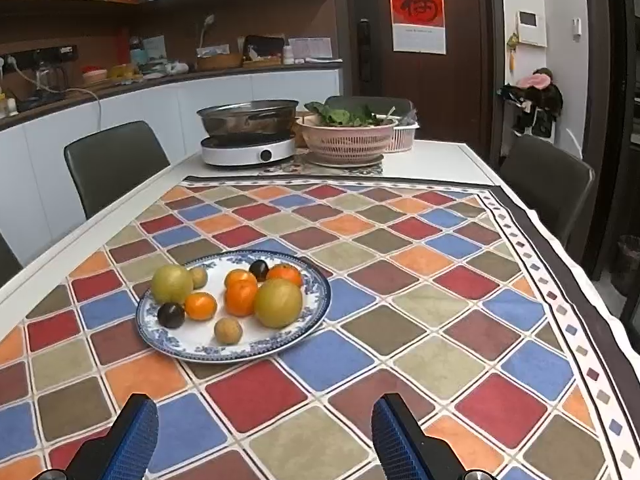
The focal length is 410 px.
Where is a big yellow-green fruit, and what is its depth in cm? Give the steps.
Position in the image: (278, 302)
Endpoints: (278, 278), (278, 327)
Apparent size = 327 - 278 = 49 px
True size ≈ 4.9 cm
Depth = focal length × true size / apparent size = 410 × 4.9 / 49 = 41.0 cm
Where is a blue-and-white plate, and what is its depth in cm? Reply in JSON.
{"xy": [194, 343], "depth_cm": 39.7}
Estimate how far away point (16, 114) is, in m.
1.03
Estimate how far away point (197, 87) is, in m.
2.00
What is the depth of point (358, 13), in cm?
197.5
